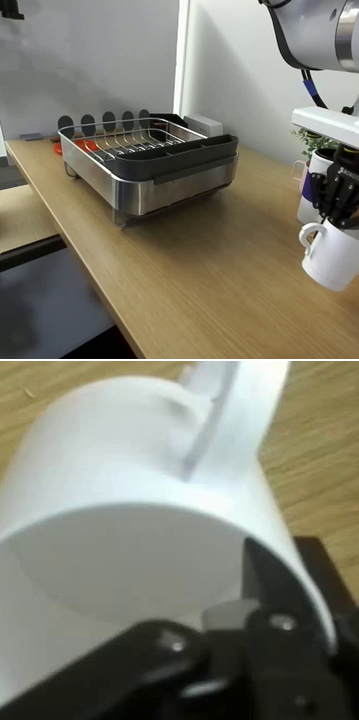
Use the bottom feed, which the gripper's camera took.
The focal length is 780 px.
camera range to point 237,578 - 8.2 in.
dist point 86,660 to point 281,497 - 5.4 in.
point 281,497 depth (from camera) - 9.5 in.
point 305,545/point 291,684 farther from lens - Point 305,545.
